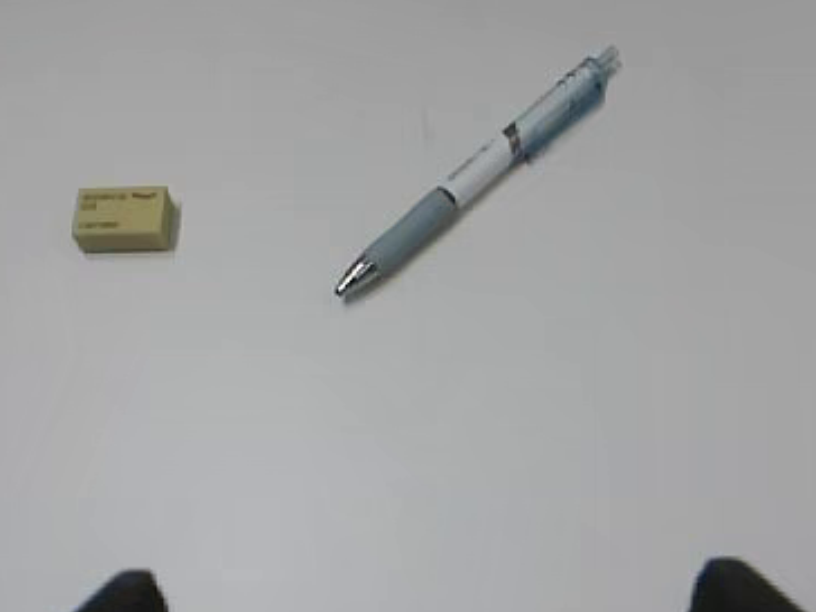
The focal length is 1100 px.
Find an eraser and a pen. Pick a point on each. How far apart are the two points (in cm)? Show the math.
Eraser: at (115, 220), depth ≈ 38.6 cm
Pen: at (579, 90), depth ≈ 40.5 cm
Offset in the image plane ≈ 17.2 cm
Depth offset = 40.5 - 38.6 = 1.9 cm
Total distance = √(offset in the image plane² + depth offset²) = √(17.2² + 1.9²) = 17.3 cm
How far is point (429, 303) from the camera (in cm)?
37.7
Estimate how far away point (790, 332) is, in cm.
36.4
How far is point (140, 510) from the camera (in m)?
0.349
